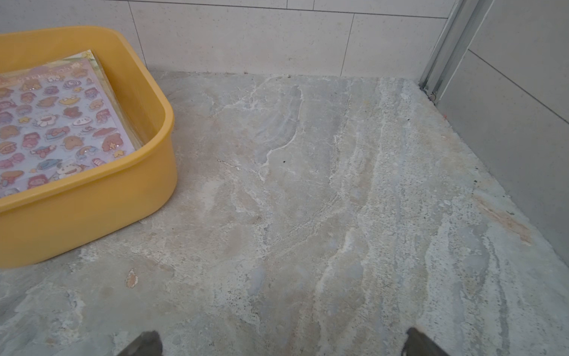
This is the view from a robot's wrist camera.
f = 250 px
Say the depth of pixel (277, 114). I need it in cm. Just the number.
32.6

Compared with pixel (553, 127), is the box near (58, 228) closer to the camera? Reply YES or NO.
YES

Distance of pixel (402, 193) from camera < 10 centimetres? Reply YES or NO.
NO

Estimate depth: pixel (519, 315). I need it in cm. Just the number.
17.4

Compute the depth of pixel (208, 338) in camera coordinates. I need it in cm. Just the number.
15.1

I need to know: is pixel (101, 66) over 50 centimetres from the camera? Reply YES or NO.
NO

